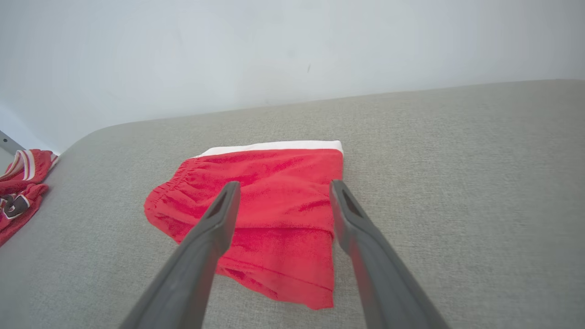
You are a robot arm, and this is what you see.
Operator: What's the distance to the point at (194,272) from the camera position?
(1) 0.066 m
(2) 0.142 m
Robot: 1
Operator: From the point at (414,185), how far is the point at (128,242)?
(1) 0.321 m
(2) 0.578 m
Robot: 1
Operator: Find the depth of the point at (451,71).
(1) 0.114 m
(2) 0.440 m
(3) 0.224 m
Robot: 2
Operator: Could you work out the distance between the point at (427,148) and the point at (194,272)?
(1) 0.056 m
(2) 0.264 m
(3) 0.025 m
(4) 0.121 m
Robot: 2
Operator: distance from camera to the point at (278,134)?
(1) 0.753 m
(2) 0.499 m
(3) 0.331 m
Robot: 3
